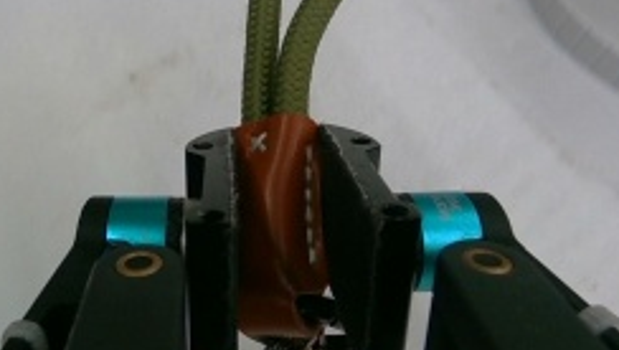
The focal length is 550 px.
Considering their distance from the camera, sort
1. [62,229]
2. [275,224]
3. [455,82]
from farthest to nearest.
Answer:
[455,82] → [62,229] → [275,224]

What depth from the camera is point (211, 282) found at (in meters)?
0.075

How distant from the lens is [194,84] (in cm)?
22.0

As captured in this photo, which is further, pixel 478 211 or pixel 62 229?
pixel 62 229

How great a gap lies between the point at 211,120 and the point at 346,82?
2.24 inches

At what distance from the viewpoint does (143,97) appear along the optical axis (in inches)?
8.48

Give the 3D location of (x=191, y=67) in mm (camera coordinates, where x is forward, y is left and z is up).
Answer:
(224, 49, 45)

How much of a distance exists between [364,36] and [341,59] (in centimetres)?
1.6

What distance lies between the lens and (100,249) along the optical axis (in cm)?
7.7

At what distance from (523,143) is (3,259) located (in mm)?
195

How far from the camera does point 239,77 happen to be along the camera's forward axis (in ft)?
0.734

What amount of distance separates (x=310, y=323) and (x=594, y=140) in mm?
174

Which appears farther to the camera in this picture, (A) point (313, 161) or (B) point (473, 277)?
(A) point (313, 161)

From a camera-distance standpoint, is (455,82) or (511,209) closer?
(511,209)

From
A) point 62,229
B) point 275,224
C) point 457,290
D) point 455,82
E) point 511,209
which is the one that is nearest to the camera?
point 457,290

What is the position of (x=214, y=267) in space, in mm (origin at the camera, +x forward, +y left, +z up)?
(74, 13, -13)

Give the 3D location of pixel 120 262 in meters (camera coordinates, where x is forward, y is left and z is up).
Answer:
(0.066, 0.023, -0.011)

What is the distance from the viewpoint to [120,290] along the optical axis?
0.062 m

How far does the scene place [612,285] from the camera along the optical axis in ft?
0.655

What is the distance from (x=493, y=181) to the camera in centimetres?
21.3

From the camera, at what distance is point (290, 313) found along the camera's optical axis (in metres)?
0.089

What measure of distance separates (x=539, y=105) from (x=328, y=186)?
0.541 ft

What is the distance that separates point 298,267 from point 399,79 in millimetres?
154
